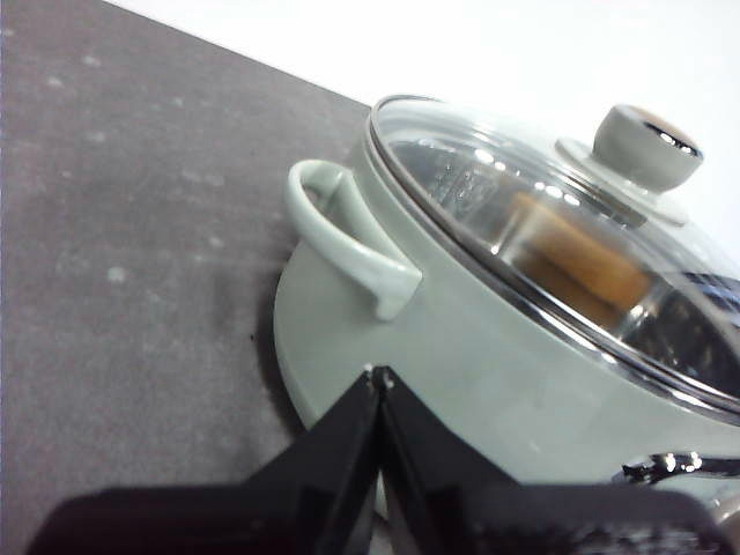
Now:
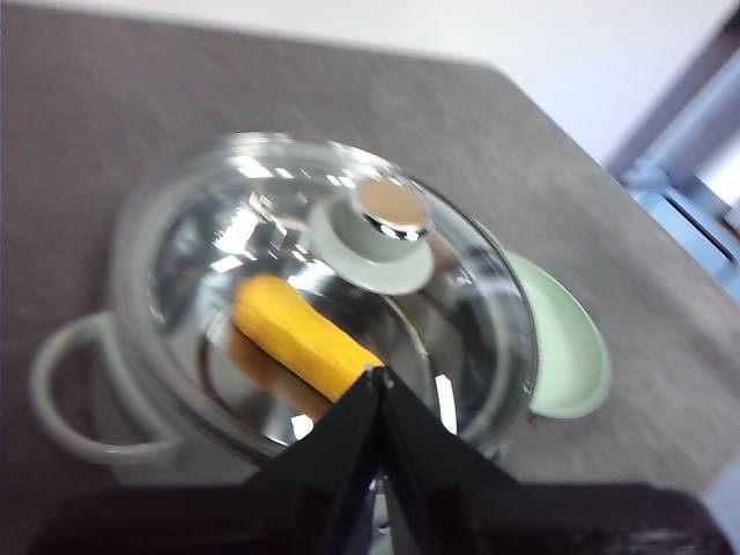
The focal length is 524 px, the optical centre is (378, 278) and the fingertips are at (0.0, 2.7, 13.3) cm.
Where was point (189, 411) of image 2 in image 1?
[449, 235]
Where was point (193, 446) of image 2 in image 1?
[437, 289]
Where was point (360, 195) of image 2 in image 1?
[631, 108]
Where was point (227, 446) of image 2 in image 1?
[495, 283]
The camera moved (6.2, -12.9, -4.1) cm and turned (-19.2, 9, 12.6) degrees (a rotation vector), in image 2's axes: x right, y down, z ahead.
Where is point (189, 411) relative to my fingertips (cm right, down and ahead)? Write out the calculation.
In image 1: (449, 235)
Lens distortion: small
Corrected for the turn = (449, 235) rotated by (19.2, -9, -12.6) degrees = (336, 41)
Parallax in y = 41 − 411 = -370 px
Pixels from centre = 41 − 278 = -237 px
Depth = (focal length × move down − pixels from centre × move ahead) ÷ parallax = (524 × (-12.9) − (-237) × (-4.1)) ÷ (-370) = (-6759.6 − 971.7) ÷ (-370) = -7731.3 ÷ (-370) = 20.9 cm
Right of the camera = (x − centre x) × depth ÷ focal length = (189 − 378) × 20.9 ÷ 524 = -7.5 cm
Down from the camera = (y − centre y) × depth ÷ focal length = (411 − 278) × 20.9 ÷ 524 = 5.3 cm
Offset = (right, down, depth) − fingertips = (-7.5, 5.3, 20.9) − (0.0, 2.7, 13.3) = (-7.5, 2.6, 7.6) cm
Between the fingers? no
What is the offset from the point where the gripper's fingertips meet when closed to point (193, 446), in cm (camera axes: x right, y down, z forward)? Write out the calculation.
In image 1: (437, 289)
Lens distortion: small
Corrected for the turn = (437, 289) rotated by (19.2, -9, -12.6) degrees = (336, 105)
Parallax in y = 105 − 446 = -341 px
Pixels from centre = 105 − 278 = -173 px
Depth = (focal length × move down − pixels from centre × move ahead) ÷ parallax = (524 × (-12.9) − (-173) × (-4.1)) ÷ (-341) = (-6759.6 − 709.3) ÷ (-341) = -7468.9 ÷ (-341) = 21.9 cm
Right of the camera = (x − centre x) × depth ÷ focal length = (193 − 378) × 21.9 ÷ 524 = -7.7 cm
Down from the camera = (y − centre y) × depth ÷ focal length = (446 − 278) × 21.9 ÷ 524 = 7.0 cm
Offset = (right, down, depth) − fingertips = (-7.7, 7.0, 21.9) − (0.0, 2.7, 13.3) = (-7.7, 4.3, 8.6) cm
Between the fingers? no
